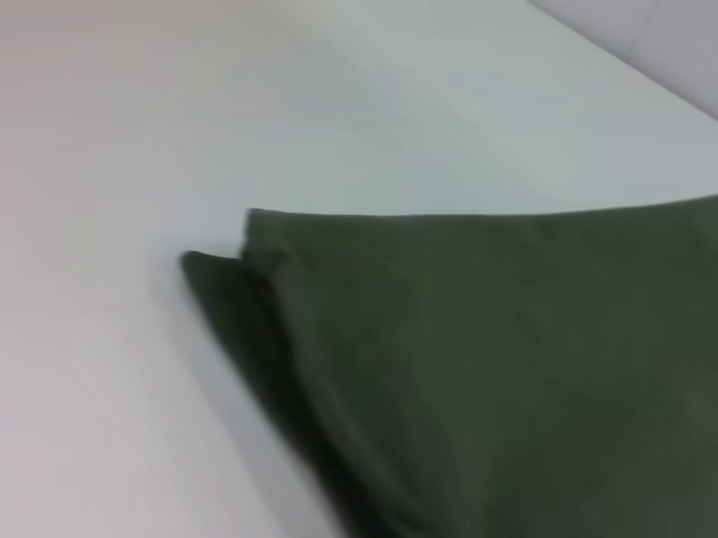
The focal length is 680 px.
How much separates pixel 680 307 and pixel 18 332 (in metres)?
0.391

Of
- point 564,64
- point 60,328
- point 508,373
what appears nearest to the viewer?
point 60,328

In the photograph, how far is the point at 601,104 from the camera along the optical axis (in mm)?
812

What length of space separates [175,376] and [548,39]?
2.868 ft

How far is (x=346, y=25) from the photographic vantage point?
751mm

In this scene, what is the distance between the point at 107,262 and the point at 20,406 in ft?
0.305

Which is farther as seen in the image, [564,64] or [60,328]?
[564,64]

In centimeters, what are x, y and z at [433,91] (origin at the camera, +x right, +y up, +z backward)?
(8.0, 17.8, -67.1)

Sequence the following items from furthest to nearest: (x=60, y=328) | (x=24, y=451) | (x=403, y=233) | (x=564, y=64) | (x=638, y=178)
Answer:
(x=564, y=64)
(x=638, y=178)
(x=403, y=233)
(x=60, y=328)
(x=24, y=451)

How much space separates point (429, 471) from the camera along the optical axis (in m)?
0.279

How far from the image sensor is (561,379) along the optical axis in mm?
357

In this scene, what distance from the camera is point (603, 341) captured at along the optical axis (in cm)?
39.5

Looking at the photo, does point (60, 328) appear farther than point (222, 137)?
No

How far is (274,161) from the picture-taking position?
1.508 feet

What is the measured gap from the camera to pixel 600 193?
0.589m

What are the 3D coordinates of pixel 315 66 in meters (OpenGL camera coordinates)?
(-0.033, 0.189, -0.626)

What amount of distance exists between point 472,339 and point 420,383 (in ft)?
0.181

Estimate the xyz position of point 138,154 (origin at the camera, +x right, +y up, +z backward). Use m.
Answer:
(-0.128, 0.072, -0.415)

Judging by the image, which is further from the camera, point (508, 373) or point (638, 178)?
point (638, 178)

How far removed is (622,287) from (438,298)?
0.491ft

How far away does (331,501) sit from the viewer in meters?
0.262

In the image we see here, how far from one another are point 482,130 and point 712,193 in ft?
0.806

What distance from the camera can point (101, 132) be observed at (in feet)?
1.382
